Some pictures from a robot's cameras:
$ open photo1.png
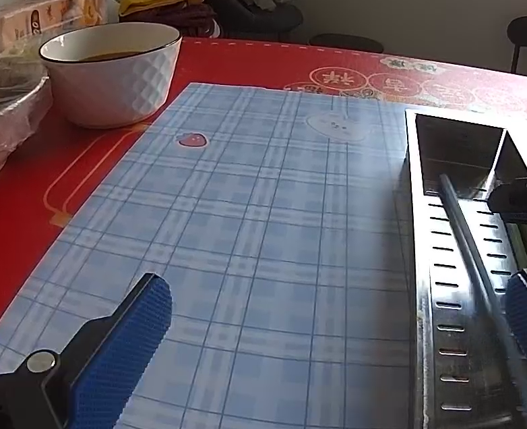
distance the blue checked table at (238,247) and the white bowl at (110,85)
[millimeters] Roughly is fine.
189 millimeters.
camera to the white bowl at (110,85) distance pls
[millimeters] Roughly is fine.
328 millimeters.
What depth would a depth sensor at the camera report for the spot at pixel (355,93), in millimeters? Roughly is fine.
455 millimeters.
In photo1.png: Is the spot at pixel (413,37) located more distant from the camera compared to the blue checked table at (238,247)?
Yes.
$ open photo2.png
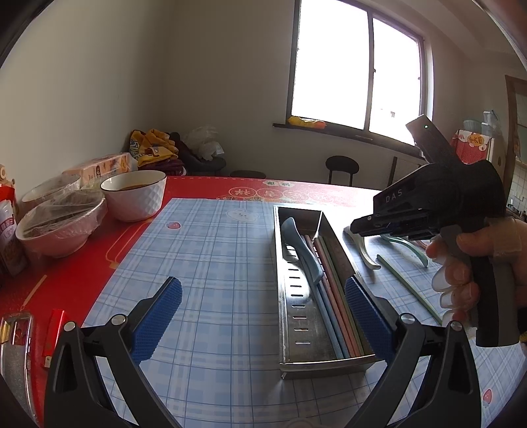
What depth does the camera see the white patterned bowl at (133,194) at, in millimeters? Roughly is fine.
301 millimeters.
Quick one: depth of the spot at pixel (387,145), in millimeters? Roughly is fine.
1331 millimeters.
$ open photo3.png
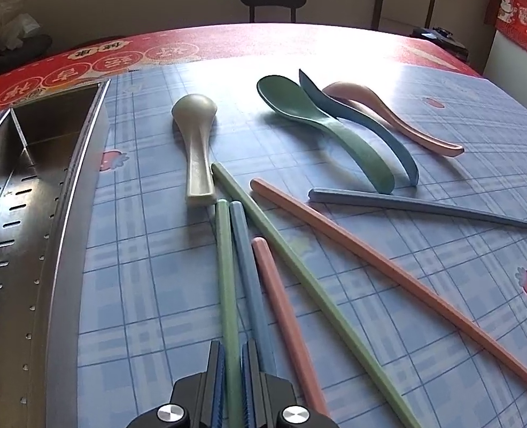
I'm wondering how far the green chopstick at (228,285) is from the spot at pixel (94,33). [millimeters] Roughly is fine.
1226 millimeters.
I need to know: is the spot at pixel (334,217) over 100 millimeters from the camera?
Yes.
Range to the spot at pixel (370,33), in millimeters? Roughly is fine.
572 millimeters.
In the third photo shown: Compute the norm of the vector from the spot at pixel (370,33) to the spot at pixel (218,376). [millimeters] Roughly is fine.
679 millimeters.
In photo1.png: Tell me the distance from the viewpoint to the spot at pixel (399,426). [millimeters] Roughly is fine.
156 millimeters.
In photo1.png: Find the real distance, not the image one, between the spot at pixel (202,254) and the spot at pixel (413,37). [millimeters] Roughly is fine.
1219 millimeters.
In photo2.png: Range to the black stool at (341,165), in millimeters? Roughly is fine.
1292 millimeters.
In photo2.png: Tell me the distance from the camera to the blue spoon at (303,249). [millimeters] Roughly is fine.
278 millimeters.
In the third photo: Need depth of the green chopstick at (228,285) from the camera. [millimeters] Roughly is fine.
145 millimeters.
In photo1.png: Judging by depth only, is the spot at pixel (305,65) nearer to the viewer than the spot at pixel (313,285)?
No.
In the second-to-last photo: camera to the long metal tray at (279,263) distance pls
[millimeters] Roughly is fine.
215 millimeters.
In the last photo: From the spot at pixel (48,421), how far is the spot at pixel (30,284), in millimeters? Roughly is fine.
94 millimeters.
